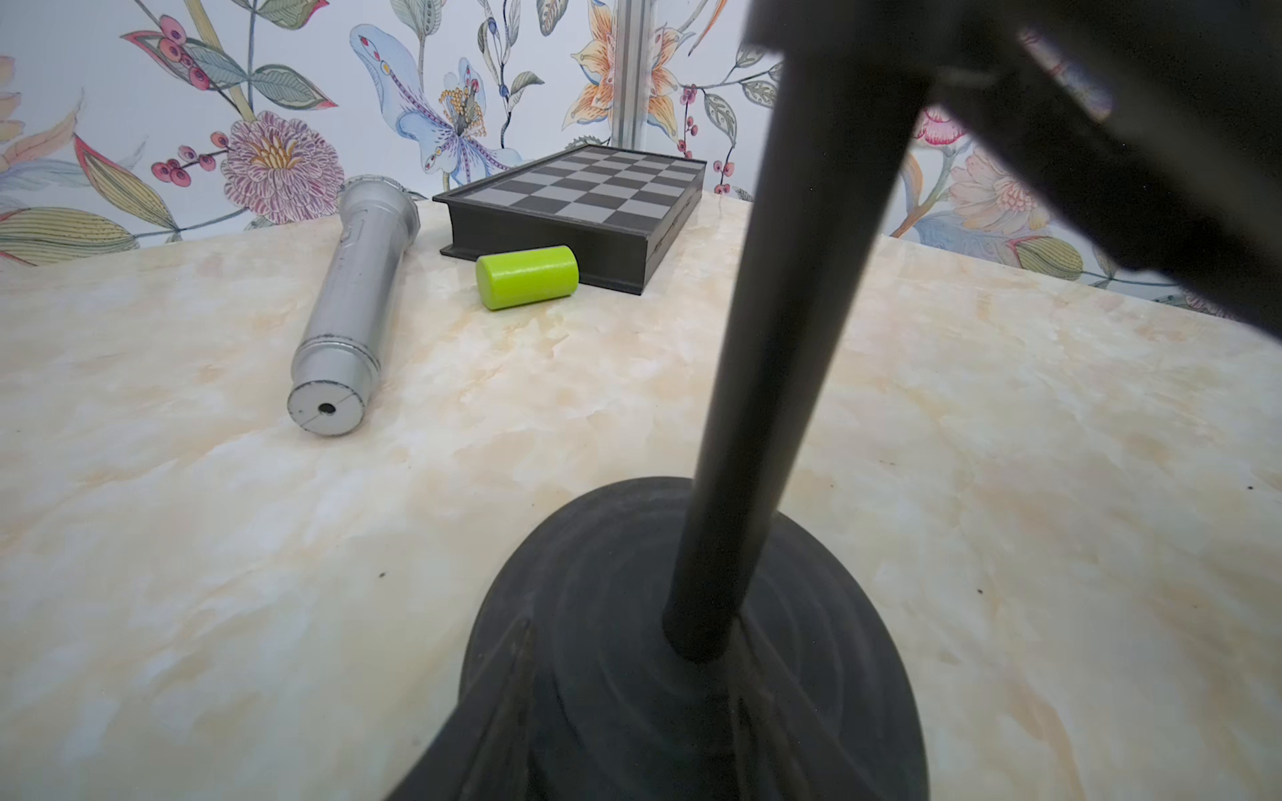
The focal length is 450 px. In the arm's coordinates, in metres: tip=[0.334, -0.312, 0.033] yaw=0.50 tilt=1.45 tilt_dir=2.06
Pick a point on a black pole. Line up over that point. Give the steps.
Black pole: at (848, 107)
Going straight down, the gripper lands at: (635, 644)
Offset right in the image ≈ 0.011 m
Offset up in the image ≈ -0.005 m (measured in the arm's xy plane; from this camera angle, the point appears above the landing spot)
Image right, in the arm's axes = (cos(yaw), sin(yaw)) = (cos(0.50), sin(0.50)) = (0.878, 0.479)
Image up, in the arm's axes = (-sin(yaw), cos(yaw)) = (-0.479, 0.878)
Move = offset right × image right + offset up × image up = 0.011 × (0.878, 0.479) + (-0.005) × (-0.479, 0.878) = (0.012, 0.001) m
New position = tip + move = (0.334, -0.312) + (0.012, 0.001) = (0.346, -0.311) m
Length of the move = √(0.012² + 0.001²) = 0.012 m
Lined up before the move (within 0.02 m)? 0.012 < 0.02, so yes
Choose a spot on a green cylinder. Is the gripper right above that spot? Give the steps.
Green cylinder: at (527, 276)
Going straight down, the gripper lands at: (635, 644)
Offset right in the image ≈ -0.065 m
Offset up in the image ≈ 0.209 m
Image right, in the arm's axes = (cos(yaw), sin(yaw)) = (cos(0.50), sin(0.50)) = (0.878, 0.479)
Image up, in the arm's axes = (-sin(yaw), cos(yaw)) = (-0.479, 0.878)
Move = offset right × image right + offset up × image up = -0.065 × (0.878, 0.479) + 0.209 × (-0.479, 0.878) = (-0.157, 0.152) m
New position = tip + move = (0.334, -0.312) + (-0.157, 0.152) = (0.177, -0.160) m
Length of the move = √((-0.157)² + 0.152²) = 0.219 m
Lined up (within 0.02 m)? 0.219 ≥ 0.02, so no
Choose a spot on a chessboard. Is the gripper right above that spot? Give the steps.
Chessboard: at (607, 201)
Going straight down, the gripper lands at: (635, 644)
Offset right in the image ≈ -0.024 m
Offset up in the image ≈ 0.325 m
Image right, in the arm's axes = (cos(yaw), sin(yaw)) = (cos(0.50), sin(0.50)) = (0.878, 0.479)
Image up, in the arm's axes = (-sin(yaw), cos(yaw)) = (-0.479, 0.878)
Move = offset right × image right + offset up × image up = -0.024 × (0.878, 0.479) + 0.325 × (-0.479, 0.878) = (-0.177, 0.274) m
New position = tip + move = (0.334, -0.312) + (-0.177, 0.274) = (0.157, -0.038) m
Length of the move = √((-0.177)² + 0.274²) = 0.326 m
Lined up (within 0.02 m)? 0.326 ≥ 0.02, so no
